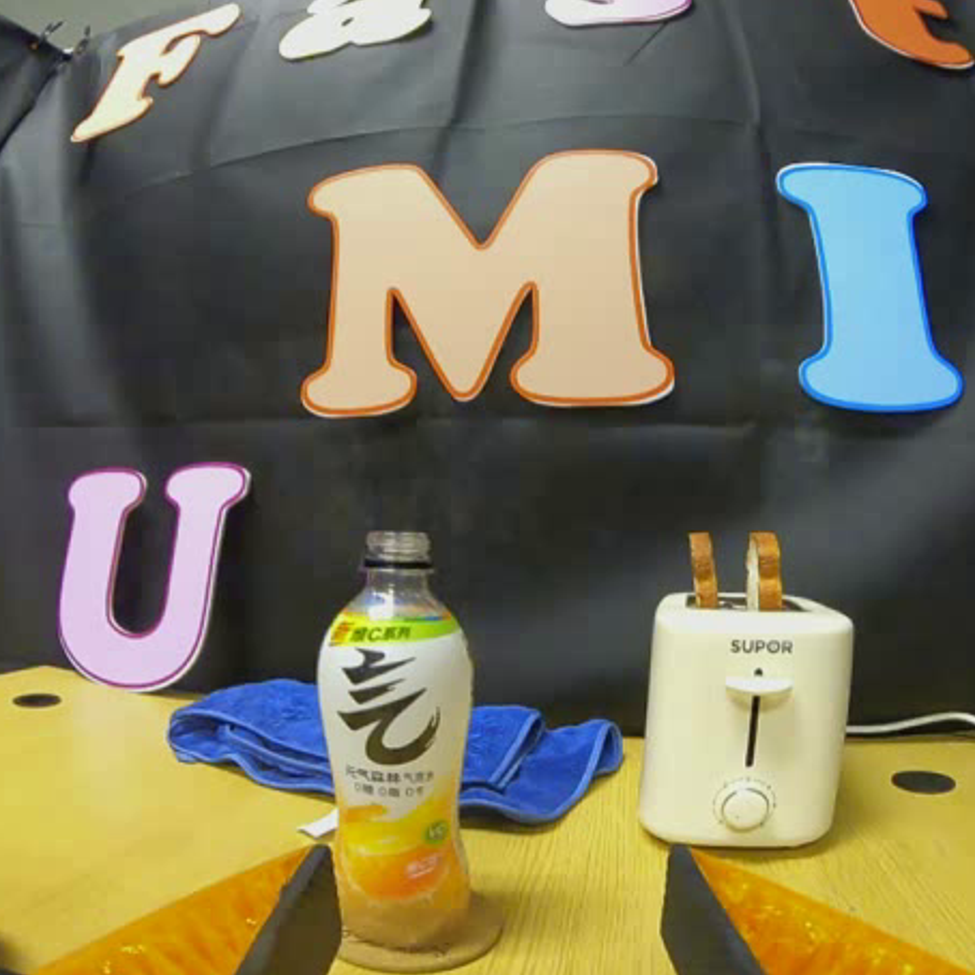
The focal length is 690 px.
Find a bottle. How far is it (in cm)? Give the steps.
Position in the image: (391, 651)
Edge pixels: (327, 740), (464, 740)
Size in pixels = 464 - 327 = 137 px
Actual size ≈ 5.6 cm
Distance from the camera = focal length · actual size / size in pixels = 690 · 5.6 / 137 = 28.2 cm
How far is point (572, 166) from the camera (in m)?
0.63
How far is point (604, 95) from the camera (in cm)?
61.8
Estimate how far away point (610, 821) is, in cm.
46.8
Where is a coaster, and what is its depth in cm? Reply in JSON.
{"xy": [381, 958], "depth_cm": 27.3}
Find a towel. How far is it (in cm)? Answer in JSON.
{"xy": [248, 726], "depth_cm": 52.9}
